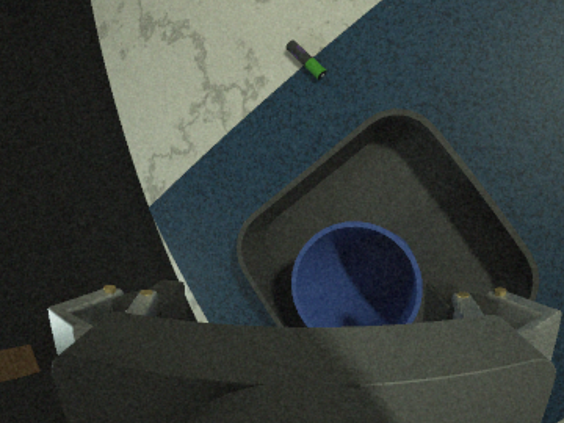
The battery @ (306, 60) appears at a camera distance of 293 mm.
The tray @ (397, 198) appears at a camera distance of 273 mm.
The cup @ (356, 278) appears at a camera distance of 284 mm.
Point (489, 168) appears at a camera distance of 245 mm.
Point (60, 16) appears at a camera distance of 1713 mm.
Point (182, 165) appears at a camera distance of 364 mm.
